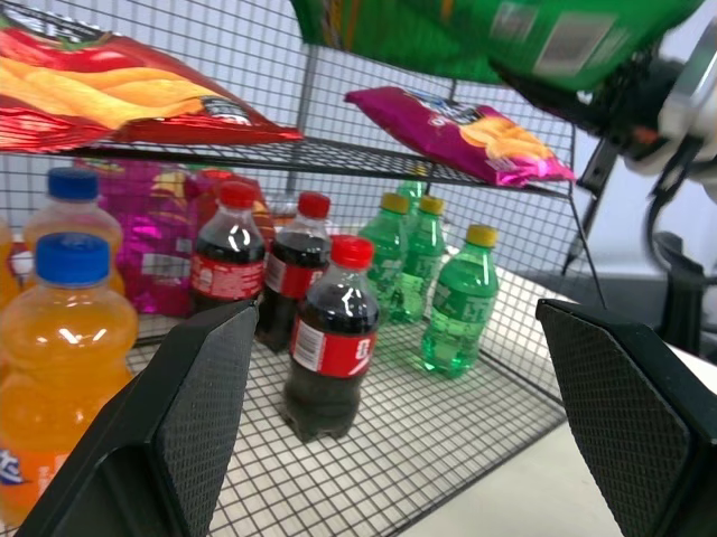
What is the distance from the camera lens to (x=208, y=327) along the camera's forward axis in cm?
7.9

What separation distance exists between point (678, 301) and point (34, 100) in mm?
1106

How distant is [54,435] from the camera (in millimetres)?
197

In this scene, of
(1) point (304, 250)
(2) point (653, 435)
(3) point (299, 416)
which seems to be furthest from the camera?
(1) point (304, 250)

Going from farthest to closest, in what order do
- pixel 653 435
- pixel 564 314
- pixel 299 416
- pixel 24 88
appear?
1. pixel 299 416
2. pixel 24 88
3. pixel 564 314
4. pixel 653 435

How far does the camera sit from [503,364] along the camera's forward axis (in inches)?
19.75

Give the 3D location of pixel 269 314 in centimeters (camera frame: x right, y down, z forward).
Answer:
(-8.3, 3.9, 40.8)

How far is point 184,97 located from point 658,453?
17.6 cm

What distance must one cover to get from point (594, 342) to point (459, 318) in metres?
0.35

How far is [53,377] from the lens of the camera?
7.52 inches

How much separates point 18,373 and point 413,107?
34.2 cm

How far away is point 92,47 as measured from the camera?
18.4 centimetres

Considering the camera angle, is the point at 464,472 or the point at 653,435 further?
the point at 464,472

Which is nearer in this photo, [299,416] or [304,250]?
[299,416]

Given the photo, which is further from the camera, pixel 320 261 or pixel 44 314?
pixel 320 261

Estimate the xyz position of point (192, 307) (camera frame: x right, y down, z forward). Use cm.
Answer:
(-14.2, 2.9, 37.3)

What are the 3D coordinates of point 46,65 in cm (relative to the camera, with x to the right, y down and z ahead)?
(-11.4, -7.6, 15.8)

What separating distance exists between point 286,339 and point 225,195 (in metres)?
0.15

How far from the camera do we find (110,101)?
15.5 centimetres

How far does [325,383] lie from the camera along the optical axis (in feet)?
1.01

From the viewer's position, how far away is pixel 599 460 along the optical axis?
0.256 ft

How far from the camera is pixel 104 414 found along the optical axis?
61mm

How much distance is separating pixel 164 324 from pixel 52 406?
230 mm
